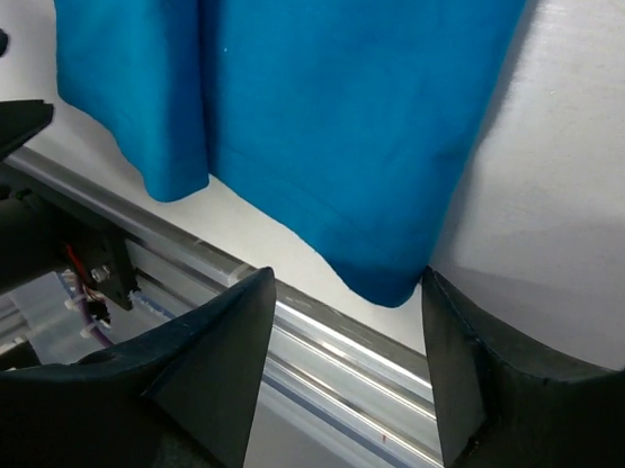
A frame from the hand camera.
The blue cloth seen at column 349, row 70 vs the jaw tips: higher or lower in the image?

higher

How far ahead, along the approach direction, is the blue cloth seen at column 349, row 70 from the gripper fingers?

around 0.036 m

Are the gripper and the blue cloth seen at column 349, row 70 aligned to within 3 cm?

nope

